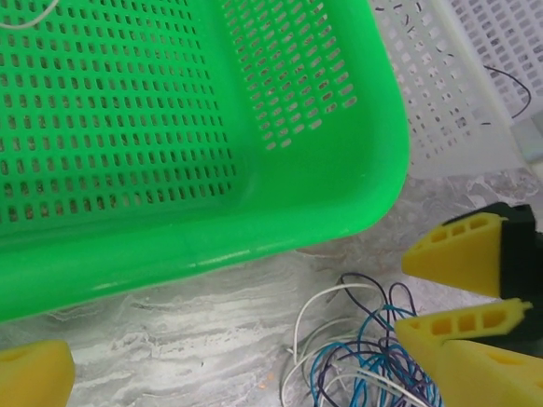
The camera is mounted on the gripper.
- Once the photo is flipped left to right, which side of the frame holds the white basket at (442, 42), right or left?
A) right
B) left
- B)
- Which direction of camera yaw, right or left, would bring the white basket at (442, 42) closer to the middle of the image?
A) left
B) right
- B)
